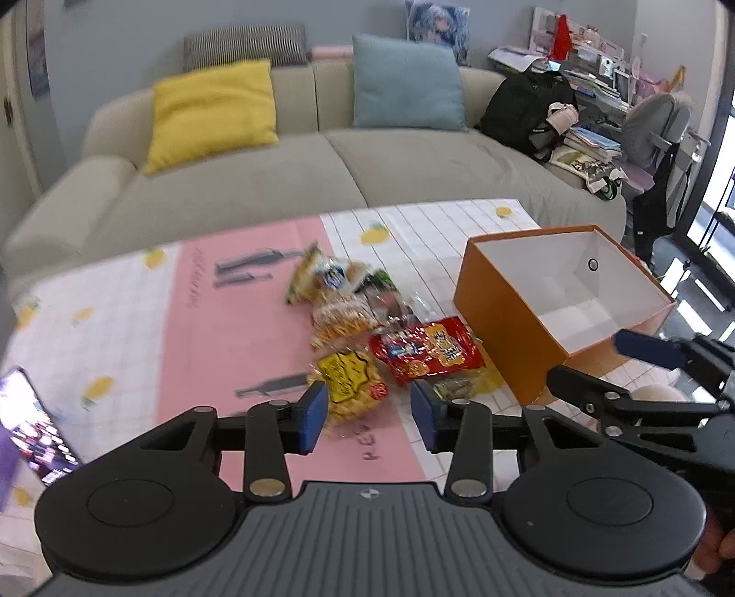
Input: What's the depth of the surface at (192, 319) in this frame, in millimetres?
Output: 471 millimetres.
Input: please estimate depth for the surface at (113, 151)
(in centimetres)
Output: 94.0 centimetres.
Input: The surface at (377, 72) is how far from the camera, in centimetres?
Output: 104.4 centimetres.
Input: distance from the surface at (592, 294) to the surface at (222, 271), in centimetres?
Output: 67.6 centimetres.
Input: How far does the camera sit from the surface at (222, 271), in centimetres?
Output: 55.4 centimetres.
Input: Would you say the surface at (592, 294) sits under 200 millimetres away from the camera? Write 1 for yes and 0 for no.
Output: 0
